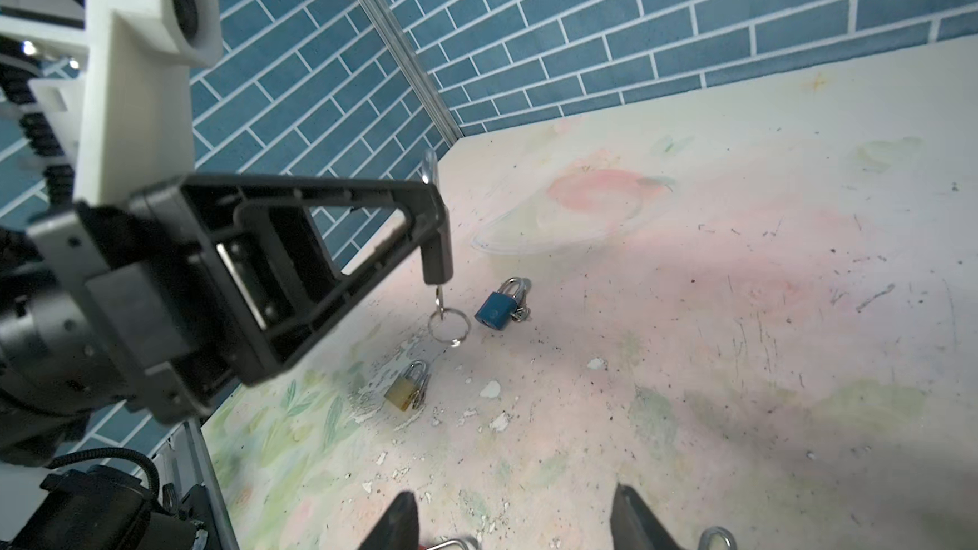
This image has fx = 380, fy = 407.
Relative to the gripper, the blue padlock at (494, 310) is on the left.
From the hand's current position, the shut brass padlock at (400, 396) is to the left.
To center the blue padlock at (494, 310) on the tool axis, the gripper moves 1.1 cm left and 10.8 cm down.
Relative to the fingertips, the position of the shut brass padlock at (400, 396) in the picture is higher.
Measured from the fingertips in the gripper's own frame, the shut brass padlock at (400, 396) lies 11.1 cm left, 18.0 cm down and 24.5 cm forward.
